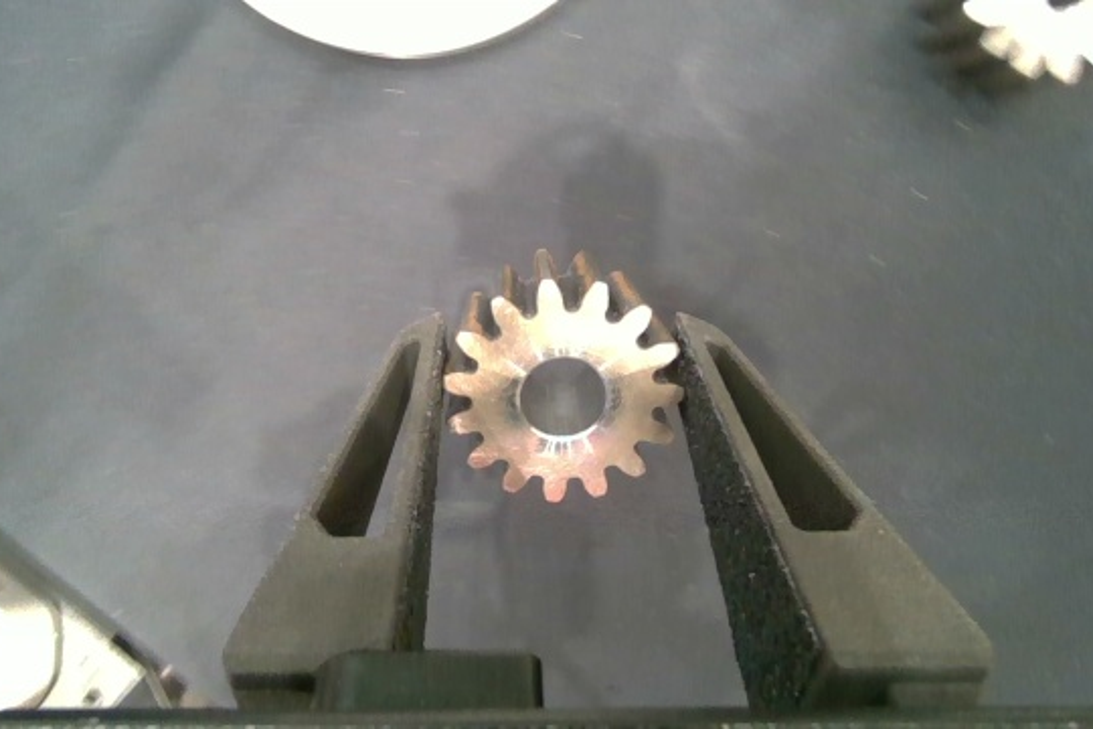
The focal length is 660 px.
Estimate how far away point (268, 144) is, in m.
0.196
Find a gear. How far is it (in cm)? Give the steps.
Position in the image: (565, 333)
Endpoints: (541, 478), (594, 266)
Span in pixels = √((594 − 541)² + (478 − 266)²) = 219 px
Real span ≈ 3.8 cm
Distance = focal length × real span / span in pixels = 660 × 3.8 / 219 = 11.5 cm
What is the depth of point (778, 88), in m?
0.175
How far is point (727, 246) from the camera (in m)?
0.188
